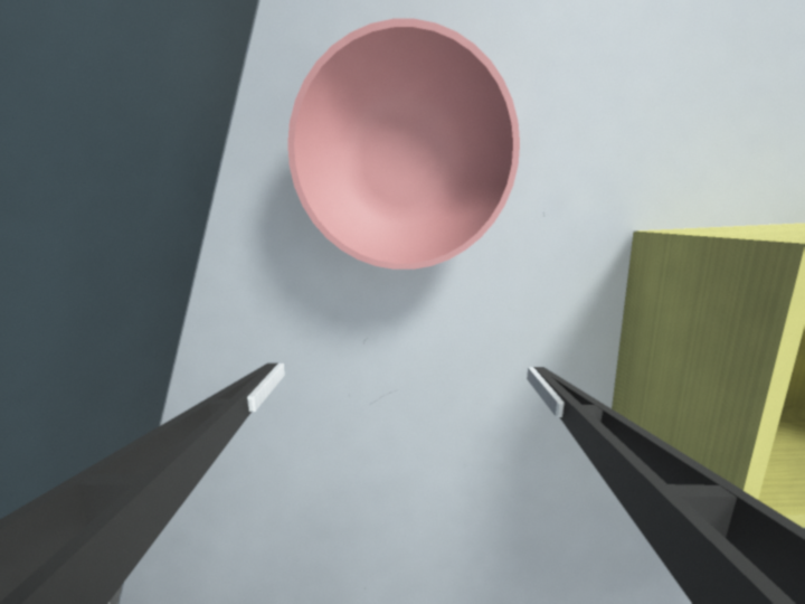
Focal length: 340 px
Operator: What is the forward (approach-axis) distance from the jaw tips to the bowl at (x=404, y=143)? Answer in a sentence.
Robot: Projected onto the approach axis, the distance from the fingertips to the bowl comes to 3.5 in.
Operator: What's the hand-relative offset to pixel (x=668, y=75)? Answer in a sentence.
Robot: The TCP reaches pixel (x=668, y=75) after a tool-frame translation of 5.2 in to the right, 4.7 in up and 3.6 in forward.
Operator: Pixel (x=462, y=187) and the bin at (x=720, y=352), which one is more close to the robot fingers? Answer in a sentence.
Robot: Of pixel (x=462, y=187) and the bin, the one closer to the gripper's fingertips is pixel (x=462, y=187).
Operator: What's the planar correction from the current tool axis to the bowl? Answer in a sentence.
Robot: You point straight at the bowl after moving 0.0 in to the left and 3.4 in up.
